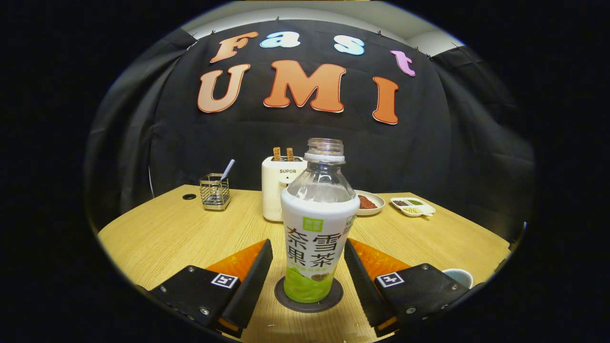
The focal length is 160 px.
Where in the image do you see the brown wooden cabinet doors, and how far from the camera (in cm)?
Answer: Can't see any brown wooden cabinet doors
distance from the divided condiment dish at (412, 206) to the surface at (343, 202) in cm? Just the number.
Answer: 46.8
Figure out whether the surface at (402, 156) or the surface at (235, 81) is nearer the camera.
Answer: surface at (235, 81)
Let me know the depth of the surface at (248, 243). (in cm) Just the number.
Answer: 26.9
